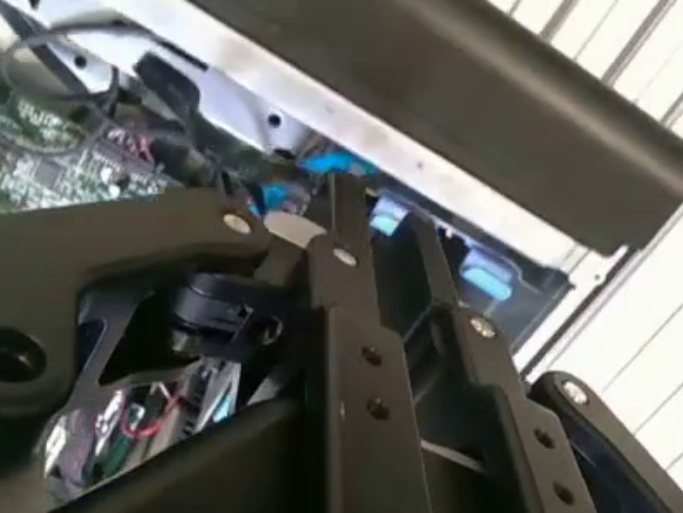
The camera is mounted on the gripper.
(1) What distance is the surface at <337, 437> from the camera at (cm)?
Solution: 7.7 cm
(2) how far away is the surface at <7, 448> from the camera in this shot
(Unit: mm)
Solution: 68 mm
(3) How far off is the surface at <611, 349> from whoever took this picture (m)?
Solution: 0.404 m
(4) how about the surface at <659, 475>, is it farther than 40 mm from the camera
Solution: yes
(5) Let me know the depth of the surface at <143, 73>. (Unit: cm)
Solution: 22.9 cm
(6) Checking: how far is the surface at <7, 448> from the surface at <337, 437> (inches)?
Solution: 1.3 in
